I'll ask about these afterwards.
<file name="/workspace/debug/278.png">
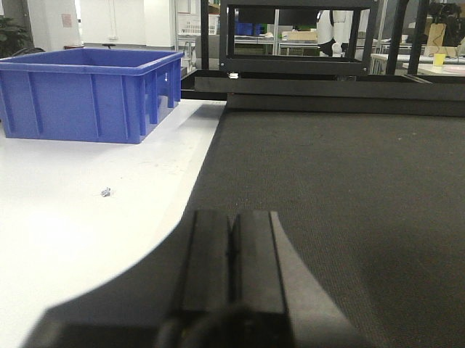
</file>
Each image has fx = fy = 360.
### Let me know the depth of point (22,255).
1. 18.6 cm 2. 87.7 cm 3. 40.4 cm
3.

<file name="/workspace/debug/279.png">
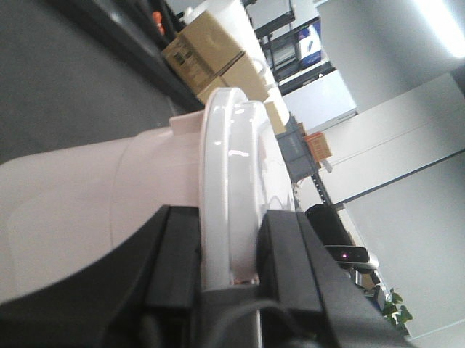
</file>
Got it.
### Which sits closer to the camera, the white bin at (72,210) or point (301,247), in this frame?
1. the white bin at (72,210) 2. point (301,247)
2.

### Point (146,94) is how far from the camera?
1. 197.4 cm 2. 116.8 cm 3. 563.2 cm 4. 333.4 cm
2.

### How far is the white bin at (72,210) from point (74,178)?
1.8 cm

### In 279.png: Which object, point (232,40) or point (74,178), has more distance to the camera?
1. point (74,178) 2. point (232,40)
2.

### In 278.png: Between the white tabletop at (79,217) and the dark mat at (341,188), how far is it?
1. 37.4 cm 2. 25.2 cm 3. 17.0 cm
1.

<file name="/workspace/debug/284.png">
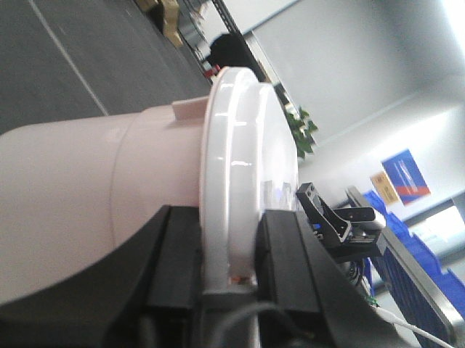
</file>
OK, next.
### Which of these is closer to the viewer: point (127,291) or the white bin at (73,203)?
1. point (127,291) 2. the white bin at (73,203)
1.

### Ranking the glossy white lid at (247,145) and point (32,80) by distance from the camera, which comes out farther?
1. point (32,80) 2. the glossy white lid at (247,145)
1.

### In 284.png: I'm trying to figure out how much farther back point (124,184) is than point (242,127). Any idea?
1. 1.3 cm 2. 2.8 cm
2.

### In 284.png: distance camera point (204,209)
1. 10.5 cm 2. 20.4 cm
1.

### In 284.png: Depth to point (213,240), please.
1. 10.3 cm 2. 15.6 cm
1.

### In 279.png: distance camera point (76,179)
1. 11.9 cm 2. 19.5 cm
2.

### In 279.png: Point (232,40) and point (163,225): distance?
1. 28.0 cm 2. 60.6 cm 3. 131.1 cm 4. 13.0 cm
3.

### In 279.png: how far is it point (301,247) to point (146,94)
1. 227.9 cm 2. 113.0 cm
2.

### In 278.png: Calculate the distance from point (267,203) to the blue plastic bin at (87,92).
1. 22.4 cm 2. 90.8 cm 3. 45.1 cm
3.

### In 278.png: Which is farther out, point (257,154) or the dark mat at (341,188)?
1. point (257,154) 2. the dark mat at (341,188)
1.

